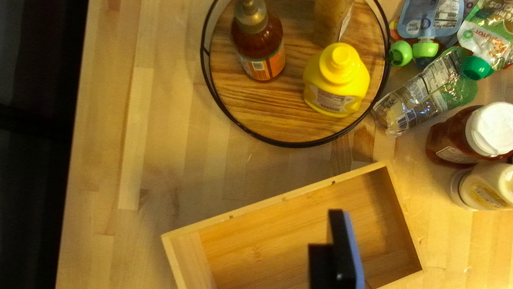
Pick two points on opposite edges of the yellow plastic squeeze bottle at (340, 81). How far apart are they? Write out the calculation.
Actual size ≈ 6.9 cm
Edges: (306, 65), (365, 93)
Size in pixels = √((365 - 306)² + (93 - 65)²) = 65 px
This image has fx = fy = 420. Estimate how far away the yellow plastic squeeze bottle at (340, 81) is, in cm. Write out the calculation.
Distance from the camera = focal length · actual size / size in pixels = 420 · 6.9 / 65 = 44.6 cm
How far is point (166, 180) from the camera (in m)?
0.578
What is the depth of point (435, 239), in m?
0.568
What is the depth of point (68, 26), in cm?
79.1
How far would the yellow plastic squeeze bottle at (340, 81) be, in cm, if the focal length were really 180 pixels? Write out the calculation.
Distance from the camera = focal length · actual size / size in pixels = 180 · 6.9 / 65 = 19.1 cm
